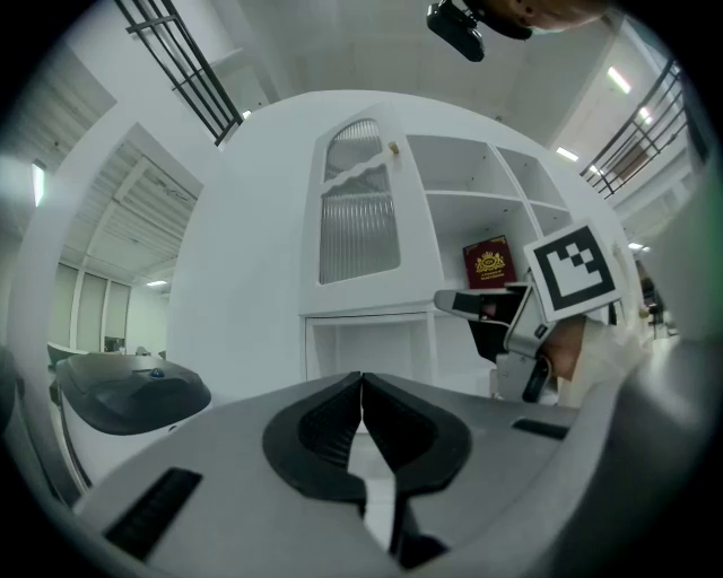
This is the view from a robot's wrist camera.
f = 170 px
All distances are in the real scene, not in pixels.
The spot at (269,323) and the spot at (252,338) sit about 11cm from each other.
Out of the spot at (423,356) and the spot at (269,323), the one further from the camera is the spot at (269,323).
Looking through the camera, the spot at (453,374) is about 54cm away.
Out of the spot at (252,338) and the spot at (334,317), closest to the camera is the spot at (334,317).
Along the camera's viewing axis, the spot at (240,190) is 89cm out.
The distance from the spot at (453,374) to the spot at (240,190) is 151cm.
From where the picture was taken, the spot at (277,312) is about 67cm away.
